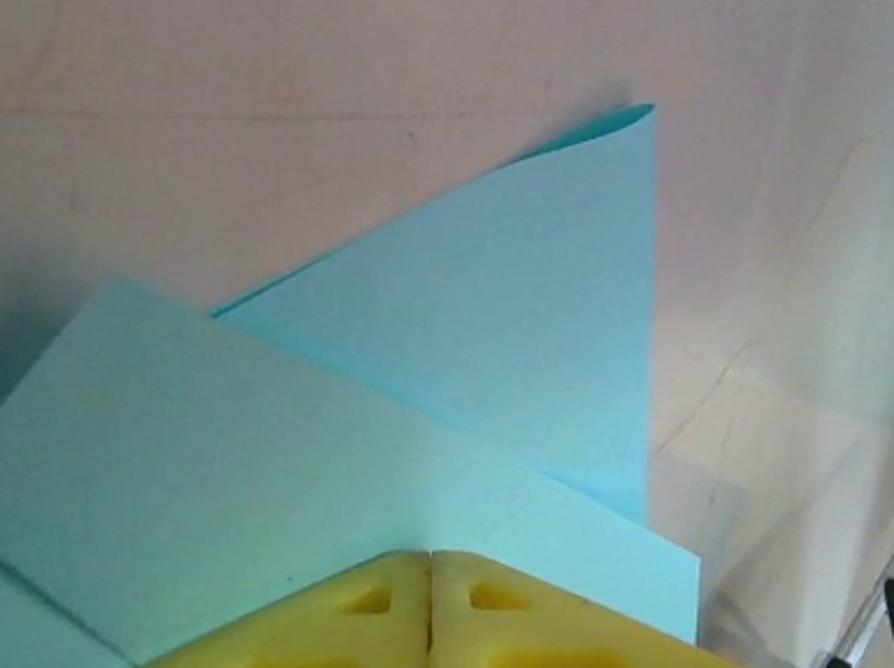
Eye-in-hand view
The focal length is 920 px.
[request] sideways offset the blue paper at (498, 309) vs gripper
Answer in a sentence.
[reply] The off-center distance of the blue paper at (498, 309) from the gripper centerline is 0.7 cm to the right.
[request] Vertical offset of the blue paper at (498, 309) w.r.t. gripper axis, gripper frame. Answer in a sentence.
[reply] The up/down move of the end effector in its own frame that lines it up with the blue paper at (498, 309) is 2.7 cm up.
[request] Please report the distance between the lens and the blue paper at (498, 309). Answer in a sentence.
[reply] The z-distance from the camera to the blue paper at (498, 309) is 9.4 cm.
